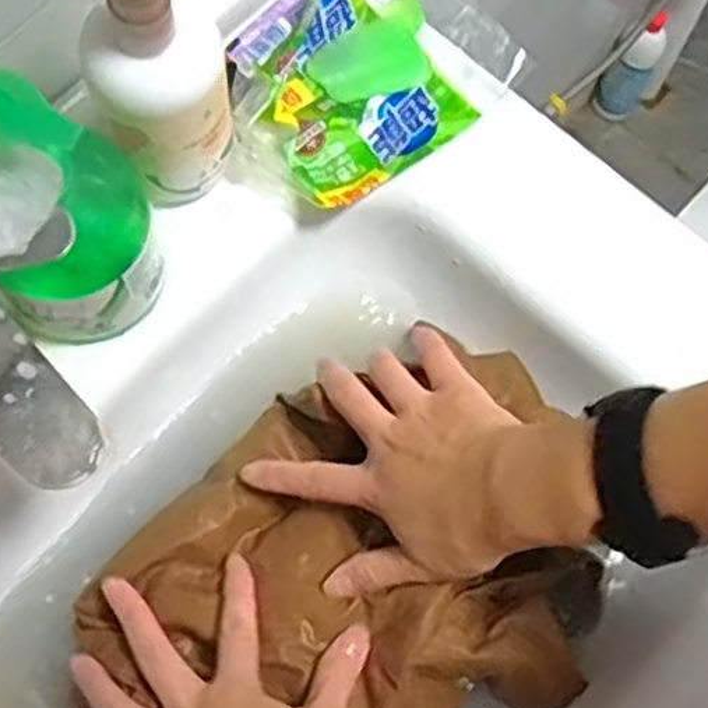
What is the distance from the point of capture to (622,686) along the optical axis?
1.526 feet

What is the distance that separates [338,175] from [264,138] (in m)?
0.044

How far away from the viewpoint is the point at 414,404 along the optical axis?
458 millimetres

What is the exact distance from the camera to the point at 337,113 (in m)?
0.530

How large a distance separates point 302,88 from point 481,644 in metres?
0.308

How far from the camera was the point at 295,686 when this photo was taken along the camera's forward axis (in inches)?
17.86

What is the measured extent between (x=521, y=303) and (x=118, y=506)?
0.823 feet

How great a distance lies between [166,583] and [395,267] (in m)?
0.219

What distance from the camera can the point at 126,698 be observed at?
17.34 inches

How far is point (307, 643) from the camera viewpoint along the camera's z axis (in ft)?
1.503

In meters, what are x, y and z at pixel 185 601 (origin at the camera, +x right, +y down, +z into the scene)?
(-0.088, 0.129, 0.488)

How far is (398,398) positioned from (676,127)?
1.222 metres

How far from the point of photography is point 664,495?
12.94 inches

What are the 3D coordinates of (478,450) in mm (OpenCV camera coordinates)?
(54, 42, 413)

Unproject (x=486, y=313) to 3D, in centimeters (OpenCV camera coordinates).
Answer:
(7.5, -2.2, 53.6)

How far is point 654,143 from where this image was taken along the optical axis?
1518 millimetres

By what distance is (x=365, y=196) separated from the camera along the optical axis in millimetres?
510

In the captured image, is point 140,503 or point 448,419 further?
point 140,503

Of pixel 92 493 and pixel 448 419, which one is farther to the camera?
pixel 92 493

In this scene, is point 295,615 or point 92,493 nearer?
point 295,615

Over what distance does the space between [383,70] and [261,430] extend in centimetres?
21.3
